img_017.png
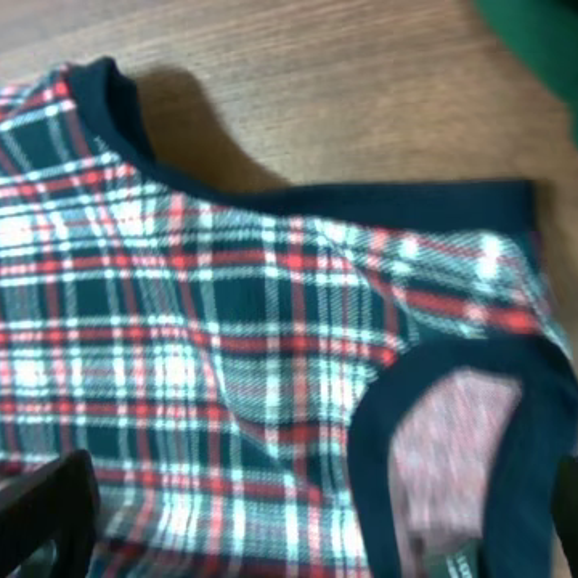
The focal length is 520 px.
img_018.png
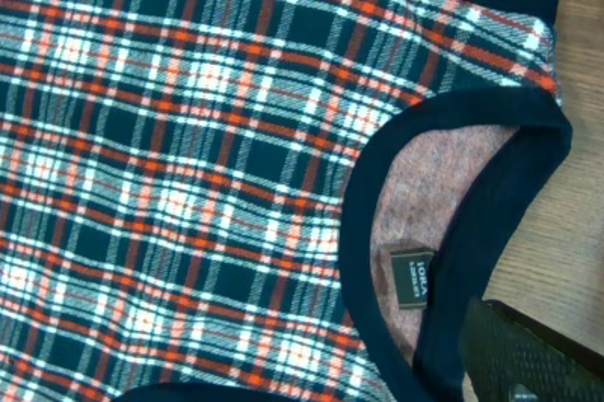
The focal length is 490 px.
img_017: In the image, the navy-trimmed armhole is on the right.
